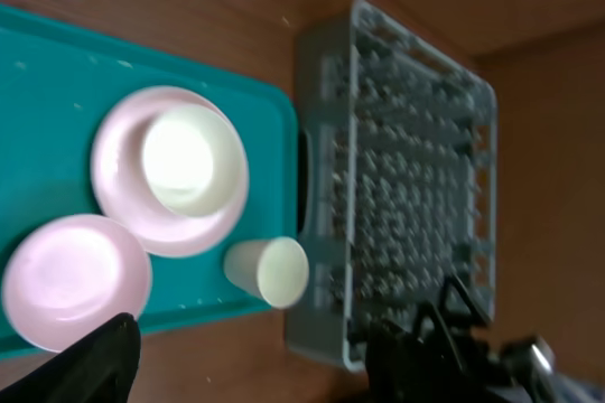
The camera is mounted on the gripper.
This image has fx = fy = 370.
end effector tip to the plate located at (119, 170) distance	32 cm
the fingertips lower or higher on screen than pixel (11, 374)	higher
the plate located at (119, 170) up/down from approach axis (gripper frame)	down 6 cm
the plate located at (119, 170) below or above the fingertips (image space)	above
